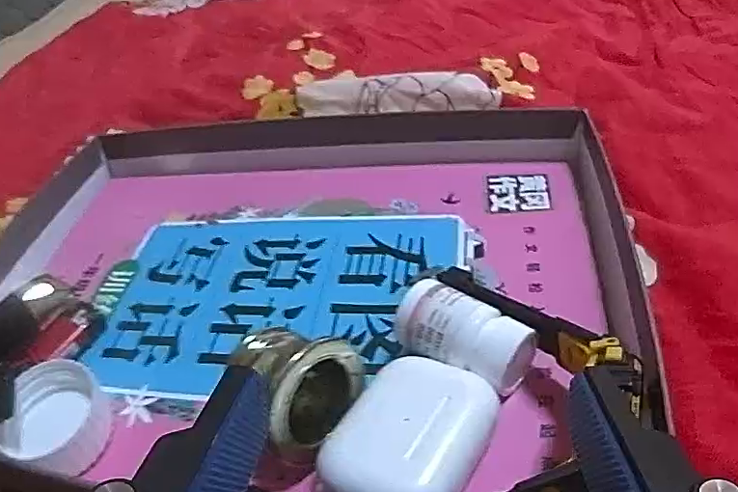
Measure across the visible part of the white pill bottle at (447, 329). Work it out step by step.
Real span ~ 4.8 cm
Opposite edges: (402, 308), (527, 367)
Apparent span = sqrt((527 - 402)**2 + (367 - 308)**2) = 138 px
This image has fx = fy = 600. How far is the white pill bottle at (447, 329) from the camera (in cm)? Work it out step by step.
Depth = focal length * real span / apparent span = 600 * 4.8 / 138 = 20.9 cm
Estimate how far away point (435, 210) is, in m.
0.29
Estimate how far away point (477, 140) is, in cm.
32.1
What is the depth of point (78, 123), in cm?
42.2
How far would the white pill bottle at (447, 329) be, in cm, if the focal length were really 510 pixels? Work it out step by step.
Depth = focal length * real span / apparent span = 510 * 4.8 / 138 = 17.7 cm
